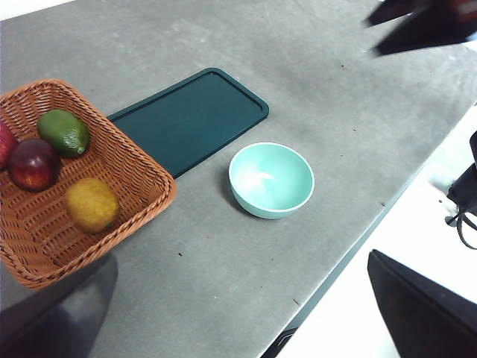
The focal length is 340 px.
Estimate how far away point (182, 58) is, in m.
0.685
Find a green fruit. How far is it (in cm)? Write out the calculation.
Position in the image: (64, 132)
Edge pixels: (44, 113), (85, 151)
Apparent span = sqrt((85 - 44)^2 + (151 - 113)^2) = 56 px
True span: about 7.4 cm
Depth = focal length * true span / apparent span = 340 * 7.4 / 56 = 44.9 cm
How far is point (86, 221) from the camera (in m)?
0.400
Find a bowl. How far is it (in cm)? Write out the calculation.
Position in the image: (270, 180)
Edge pixels: (234, 197), (306, 161)
Apparent span = sqrt((306 - 234)^2 + (197 - 161)^2) = 80 px
True span: about 11.8 cm
Depth = focal length * true span / apparent span = 340 * 11.8 / 80 = 50.2 cm
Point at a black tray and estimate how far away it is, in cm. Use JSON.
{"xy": [190, 119], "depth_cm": 58.0}
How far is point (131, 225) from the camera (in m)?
0.386
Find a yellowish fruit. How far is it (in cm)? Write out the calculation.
Position in the image: (91, 205)
Edge pixels: (78, 181), (105, 227)
Apparent span = sqrt((105 - 78)^2 + (227 - 181)^2) = 53 px
True span: about 6.5 cm
Depth = focal length * true span / apparent span = 340 * 6.5 / 53 = 41.7 cm
